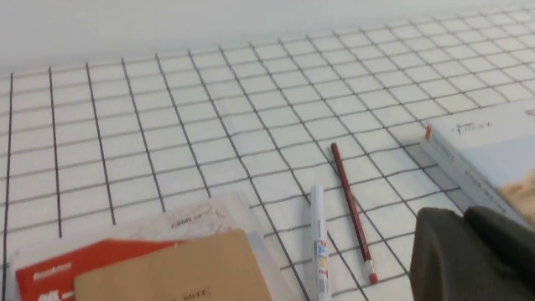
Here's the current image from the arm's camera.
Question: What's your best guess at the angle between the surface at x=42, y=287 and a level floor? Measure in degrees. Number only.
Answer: 1

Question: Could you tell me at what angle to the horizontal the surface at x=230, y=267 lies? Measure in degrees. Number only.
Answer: 3

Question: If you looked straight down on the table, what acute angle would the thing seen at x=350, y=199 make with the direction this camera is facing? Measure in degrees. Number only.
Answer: 14

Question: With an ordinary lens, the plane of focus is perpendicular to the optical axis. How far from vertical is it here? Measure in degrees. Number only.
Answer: 40

